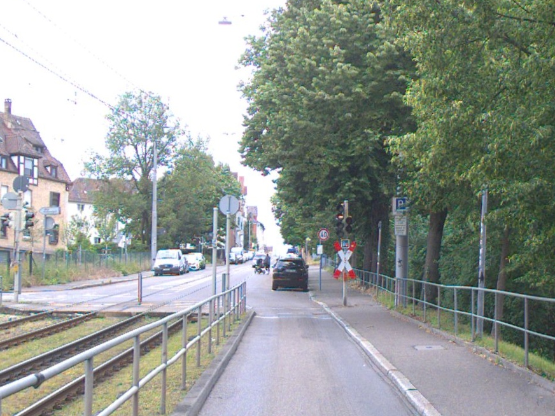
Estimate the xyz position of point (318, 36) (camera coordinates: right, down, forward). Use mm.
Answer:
(1041, -4109, 26044)

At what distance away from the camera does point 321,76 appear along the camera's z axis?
25.4 metres

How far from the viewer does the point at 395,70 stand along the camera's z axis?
991 inches

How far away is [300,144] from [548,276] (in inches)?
389

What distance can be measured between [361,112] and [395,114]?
106 inches

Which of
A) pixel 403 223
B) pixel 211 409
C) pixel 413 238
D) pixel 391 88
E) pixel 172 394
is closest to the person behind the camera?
pixel 211 409

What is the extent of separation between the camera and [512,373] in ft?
44.9

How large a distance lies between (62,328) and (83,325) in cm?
176

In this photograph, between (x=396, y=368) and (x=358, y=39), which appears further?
(x=358, y=39)

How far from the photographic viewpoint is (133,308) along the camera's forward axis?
3456 centimetres

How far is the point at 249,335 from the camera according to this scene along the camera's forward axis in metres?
21.7

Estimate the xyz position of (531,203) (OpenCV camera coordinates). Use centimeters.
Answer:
(321, -5, 1286)

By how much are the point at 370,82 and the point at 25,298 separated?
1805cm

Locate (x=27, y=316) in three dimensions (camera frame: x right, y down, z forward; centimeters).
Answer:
(-776, 322, 3211)

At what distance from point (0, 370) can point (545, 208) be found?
34.8 feet

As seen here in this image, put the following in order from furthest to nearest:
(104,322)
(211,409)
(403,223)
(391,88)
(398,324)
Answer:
(403,223) → (104,322) → (391,88) → (398,324) → (211,409)

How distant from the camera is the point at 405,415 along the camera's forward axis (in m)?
10.9

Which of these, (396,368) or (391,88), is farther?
(391,88)

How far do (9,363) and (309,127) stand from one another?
11090 millimetres

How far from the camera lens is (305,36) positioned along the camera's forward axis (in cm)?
2600

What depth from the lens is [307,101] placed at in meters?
26.0

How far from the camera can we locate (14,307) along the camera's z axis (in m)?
33.3

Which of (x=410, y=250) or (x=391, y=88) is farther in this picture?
(x=410, y=250)
